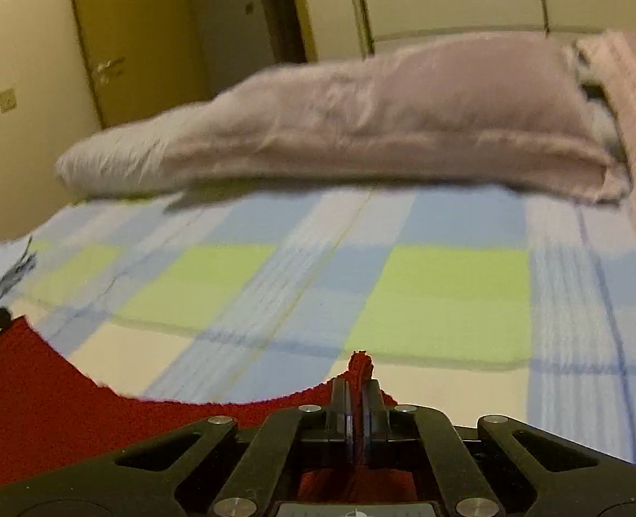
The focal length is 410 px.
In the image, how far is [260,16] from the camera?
2640mm

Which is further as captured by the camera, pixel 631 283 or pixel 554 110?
pixel 554 110

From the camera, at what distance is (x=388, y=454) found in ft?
0.283

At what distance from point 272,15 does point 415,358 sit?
3.021 metres

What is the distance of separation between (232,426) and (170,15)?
7.971 ft

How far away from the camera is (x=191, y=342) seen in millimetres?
364

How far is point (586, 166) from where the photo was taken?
16.18 inches

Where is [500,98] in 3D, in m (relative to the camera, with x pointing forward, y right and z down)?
(0.468, 0.232, -0.214)

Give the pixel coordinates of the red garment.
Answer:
(24, 415)

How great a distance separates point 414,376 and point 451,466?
21.3cm

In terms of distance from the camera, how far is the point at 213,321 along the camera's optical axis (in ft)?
1.273

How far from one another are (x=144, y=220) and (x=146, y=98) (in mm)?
1464

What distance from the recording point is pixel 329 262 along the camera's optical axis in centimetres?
43.4

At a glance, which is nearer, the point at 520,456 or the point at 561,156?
the point at 520,456

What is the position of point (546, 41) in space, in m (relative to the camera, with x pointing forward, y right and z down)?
(0.538, 0.371, -0.374)

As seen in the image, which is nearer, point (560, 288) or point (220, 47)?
point (560, 288)

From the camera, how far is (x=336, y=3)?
1682 mm

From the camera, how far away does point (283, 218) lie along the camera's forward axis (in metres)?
0.558
